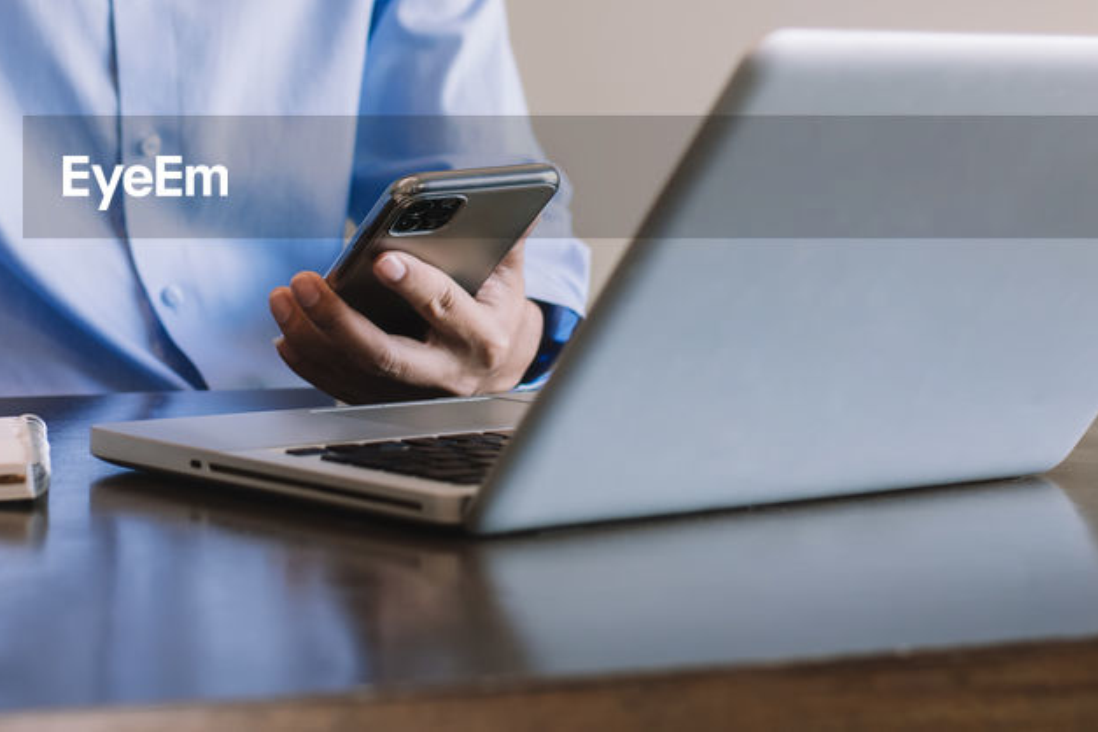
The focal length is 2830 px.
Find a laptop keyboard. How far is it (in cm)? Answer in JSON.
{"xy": [421, 454], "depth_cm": 109.6}
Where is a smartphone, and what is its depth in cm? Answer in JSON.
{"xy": [440, 233], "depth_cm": 134.3}
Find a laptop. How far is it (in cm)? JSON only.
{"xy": [837, 291], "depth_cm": 99.7}
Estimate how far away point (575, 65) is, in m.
3.02
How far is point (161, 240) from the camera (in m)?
1.65
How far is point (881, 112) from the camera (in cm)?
93.8
